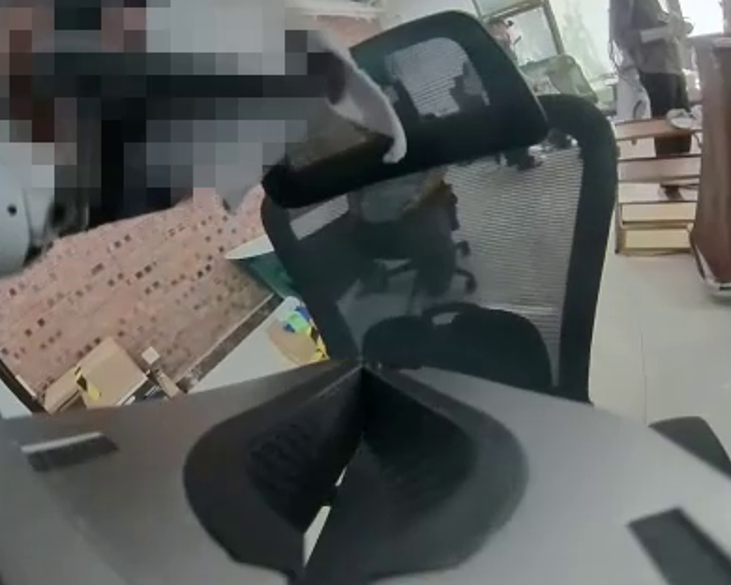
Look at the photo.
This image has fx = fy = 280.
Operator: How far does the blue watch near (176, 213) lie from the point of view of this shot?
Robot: I can't see the blue watch here.
